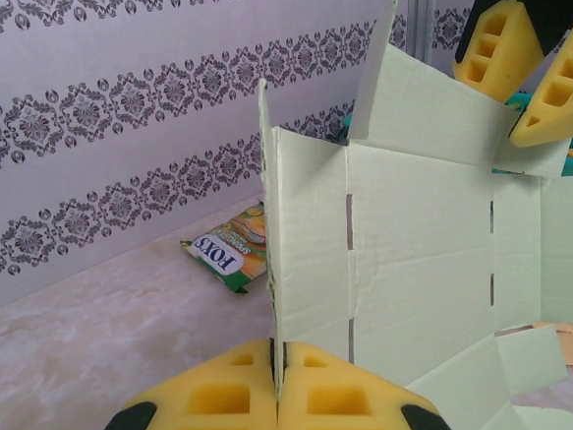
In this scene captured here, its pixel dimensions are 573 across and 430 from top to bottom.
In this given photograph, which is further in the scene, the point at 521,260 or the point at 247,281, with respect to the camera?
the point at 247,281

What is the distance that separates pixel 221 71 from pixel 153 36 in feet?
0.35

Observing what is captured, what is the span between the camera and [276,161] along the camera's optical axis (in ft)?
0.36

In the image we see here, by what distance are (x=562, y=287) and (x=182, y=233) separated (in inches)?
18.86

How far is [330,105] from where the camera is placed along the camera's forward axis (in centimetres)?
72.1

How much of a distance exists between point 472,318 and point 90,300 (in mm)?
438

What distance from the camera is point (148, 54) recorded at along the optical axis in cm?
49.3

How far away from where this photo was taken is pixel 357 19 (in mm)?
691

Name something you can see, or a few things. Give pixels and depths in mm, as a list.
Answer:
- upright panel [308, 238]: 123 mm

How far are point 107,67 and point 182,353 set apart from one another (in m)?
0.35

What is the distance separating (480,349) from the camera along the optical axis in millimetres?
217

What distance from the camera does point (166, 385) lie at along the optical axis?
0.223ft

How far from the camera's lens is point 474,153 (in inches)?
7.97

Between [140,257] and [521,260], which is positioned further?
[140,257]

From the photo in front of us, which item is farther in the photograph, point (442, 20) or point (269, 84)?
point (442, 20)

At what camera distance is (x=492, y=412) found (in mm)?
221

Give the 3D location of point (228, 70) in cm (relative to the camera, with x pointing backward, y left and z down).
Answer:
(-57.1, 8.6, -21.3)

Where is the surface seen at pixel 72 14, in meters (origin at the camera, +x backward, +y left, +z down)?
(-0.428, 0.241, -0.226)
